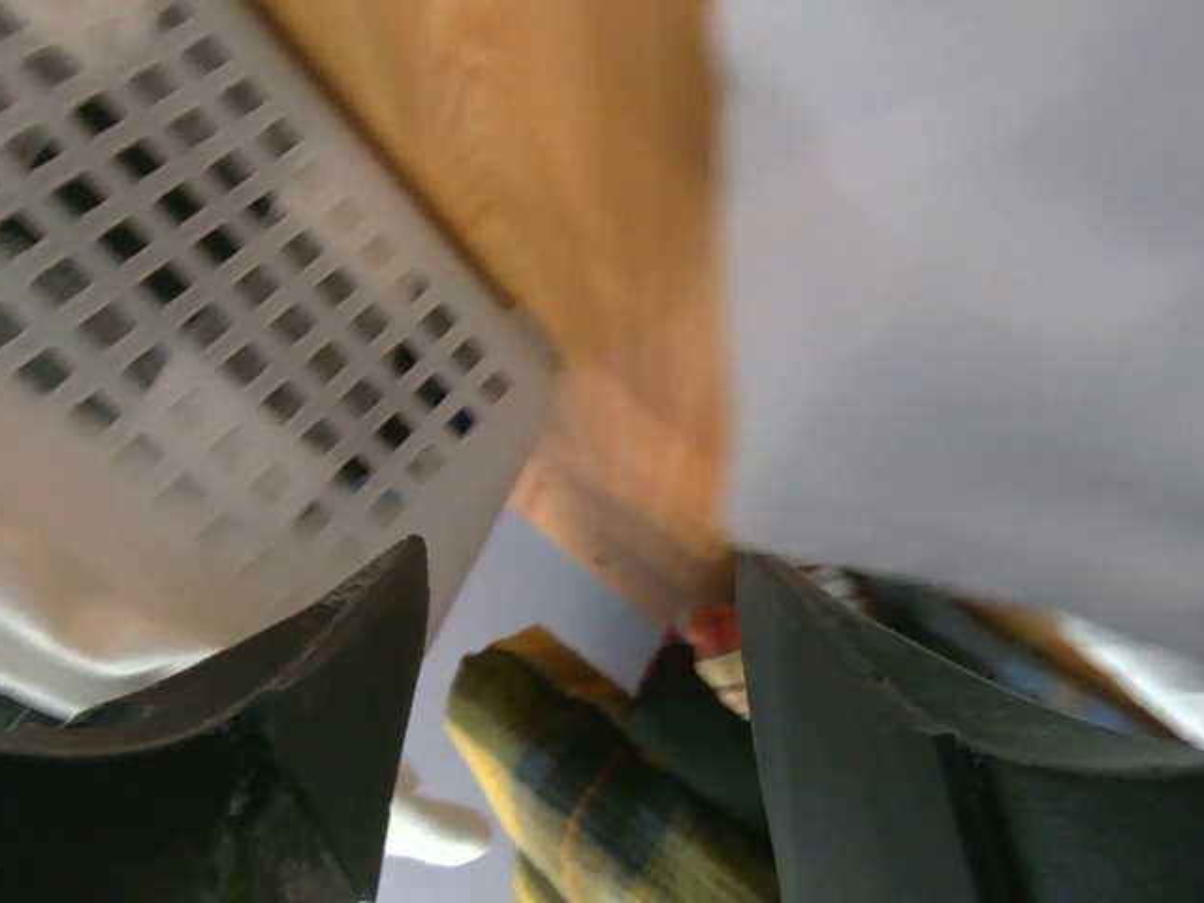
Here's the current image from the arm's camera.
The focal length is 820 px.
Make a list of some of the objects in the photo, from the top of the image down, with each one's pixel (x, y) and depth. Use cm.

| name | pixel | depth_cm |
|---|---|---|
| dark green cloth | [678, 719] | 22.3 |
| yellow plaid cloth | [586, 815] | 23.4 |
| white cloth | [429, 830] | 16.9 |

